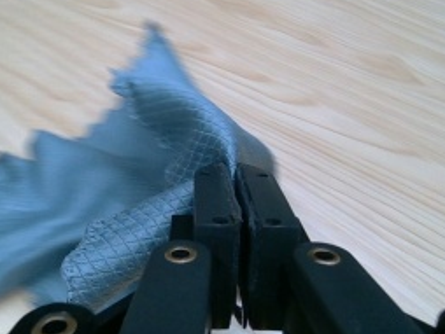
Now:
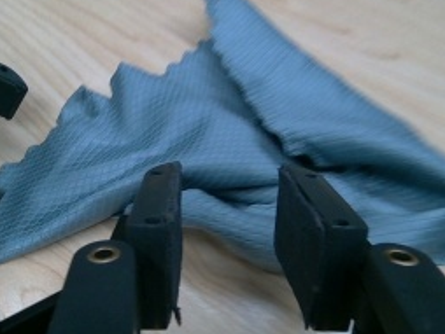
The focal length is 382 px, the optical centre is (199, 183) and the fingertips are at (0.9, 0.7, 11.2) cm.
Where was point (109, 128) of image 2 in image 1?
[27, 195]
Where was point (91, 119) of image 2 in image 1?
[10, 186]
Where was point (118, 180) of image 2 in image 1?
[30, 250]
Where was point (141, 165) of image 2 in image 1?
[53, 236]
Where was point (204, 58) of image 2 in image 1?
[126, 116]
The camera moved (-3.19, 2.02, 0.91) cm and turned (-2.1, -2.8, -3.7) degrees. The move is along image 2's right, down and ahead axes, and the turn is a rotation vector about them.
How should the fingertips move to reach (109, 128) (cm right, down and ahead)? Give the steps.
In image 1: (27, 195)
Lens distortion: small
Without the rotation = (27, 195) rotated by (2.1, 2.8, 3.7) degrees = (49, 171)
Parallax in x = 49 - 109 = -60 px
Pixels from centre = 49 - 199 = -150 px
Depth = (focal length * move right - pixels from centre * move ahead) / parallax = (382 * (-3.19) - (-150) * 0.91) / (-60) = (-1218.58 - (-136.5)) / (-60) = -1082.08 / (-60) = 18.0 cm
Right of the camera = (x - centre x) * depth / focal length = (109 - 199) * 18.0 / 382 = -4.2 cm
Down from the camera = (y - centre y) * depth / focal length = (128 - 183) * 18.0 / 382 = -2.6 cm
Offset = (right, down, depth) - fingertips = (-4.2, -2.6, 18.0) - (0.9, 0.7, 11.2) = (-5.1, -3.3, 6.8) cm
Would the fingertips close on that exact spot? no
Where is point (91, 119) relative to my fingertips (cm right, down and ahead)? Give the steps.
In image 1: (10, 186)
Lens distortion: small
Without the rotation = (10, 186) rotated by (2.1, 2.8, 3.7) degrees = (33, 161)
Parallax in x = 33 - 91 = -58 px
Pixels from centre = 33 - 199 = -166 px
Depth = (focal length * move right - pixels from centre * move ahead) / parallax = (382 * (-3.19) - (-166) * 0.91) / (-58) = (-1218.58 - (-151.06)) / (-58) = -1067.52 / (-58) = 18.4 cm
Right of the camera = (x - centre x) * depth / focal length = (91 - 199) * 18.4 / 382 = -5.2 cm
Down from the camera = (y - centre y) * depth / focal length = (119 - 183) * 18.4 / 382 = -3.1 cm
Offset = (right, down, depth) - fingertips = (-5.2, -3.1, 18.4) - (0.9, 0.7, 11.2) = (-6.1, -3.8, 7.2) cm
Would the fingertips close on that exact spot? no
